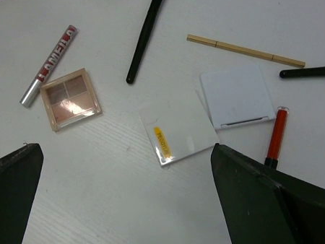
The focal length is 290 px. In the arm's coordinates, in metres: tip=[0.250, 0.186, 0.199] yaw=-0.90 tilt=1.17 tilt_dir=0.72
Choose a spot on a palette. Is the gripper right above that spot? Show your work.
Palette: at (70, 97)
Where the gripper would land: (146, 178)
Error right in the image ≈ -0.097 m
Error up in the image ≈ 0.104 m
Image right, in the arm's axes = (cos(yaw), sin(yaw)) = (cos(-0.90), sin(-0.90)) = (0.622, -0.783)
Image up, in the arm's axes = (-sin(yaw), cos(yaw)) = (0.783, 0.622)
Move = error right * image right + error up * image up = -0.097 * (0.622, -0.783) + 0.104 * (0.783, 0.622) = (0.021, 0.141) m
Target = tip + move = (0.250, 0.186) + (0.021, 0.141) = (0.271, 0.327) m
Length of the move = sqrt(0.021^2 + 0.141^2) = 0.143 m
Lined up (within 0.02 m)? 0.143 >= 0.02, so no
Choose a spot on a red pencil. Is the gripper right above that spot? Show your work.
Red pencil: at (275, 133)
Where the gripper would land: (146, 178)
Error right in the image ≈ 0.152 m
Error up in the image ≈ 0.049 m
Image right, in the arm's axes = (cos(yaw), sin(yaw)) = (cos(-0.90), sin(-0.90)) = (0.622, -0.783)
Image up, in the arm's axes = (-sin(yaw), cos(yaw)) = (0.783, 0.622)
Move = error right * image right + error up * image up = 0.152 * (0.622, -0.783) + 0.049 * (0.783, 0.622) = (0.133, -0.089) m
Target = tip + move = (0.250, 0.186) + (0.133, -0.089) = (0.383, 0.097) m
Length of the move = sqrt(0.133^2 + (-0.089)^2) = 0.160 m
Lined up (within 0.02 m)? 0.160 >= 0.02, so no
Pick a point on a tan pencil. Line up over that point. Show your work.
Tan pencil: at (245, 50)
Where the gripper would land: (146, 178)
Error right in the image ≈ 0.133 m
Error up in the image ≈ 0.161 m
Image right, in the arm's axes = (cos(yaw), sin(yaw)) = (cos(-0.90), sin(-0.90)) = (0.622, -0.783)
Image up, in the arm's axes = (-sin(yaw), cos(yaw)) = (0.783, 0.622)
Move = error right * image right + error up * image up = 0.133 * (0.622, -0.783) + 0.161 * (0.783, 0.622) = (0.209, -0.004) m
Target = tip + move = (0.250, 0.186) + (0.209, -0.004) = (0.459, 0.182) m
Length of the move = sqrt(0.209^2 + (-0.004)^2) = 0.209 m
Lined up to begin with (within 0.02 m)? 0.209 >= 0.02, so no
